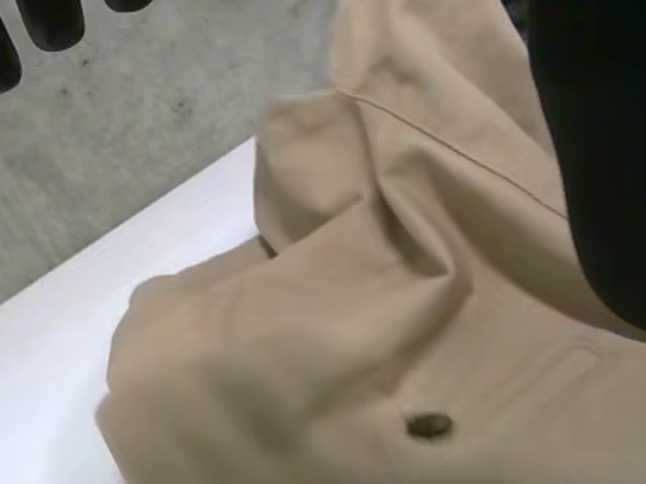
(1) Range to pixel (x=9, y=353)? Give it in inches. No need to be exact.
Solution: 21 in.
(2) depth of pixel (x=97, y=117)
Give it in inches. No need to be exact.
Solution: 28 in.
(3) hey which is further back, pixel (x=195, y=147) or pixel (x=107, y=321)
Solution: Pixel (x=195, y=147).
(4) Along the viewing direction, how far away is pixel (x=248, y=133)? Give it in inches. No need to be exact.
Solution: 32 in.
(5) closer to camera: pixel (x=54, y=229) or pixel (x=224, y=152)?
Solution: Pixel (x=54, y=229).
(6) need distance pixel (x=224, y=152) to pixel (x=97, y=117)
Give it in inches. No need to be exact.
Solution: 6 in.
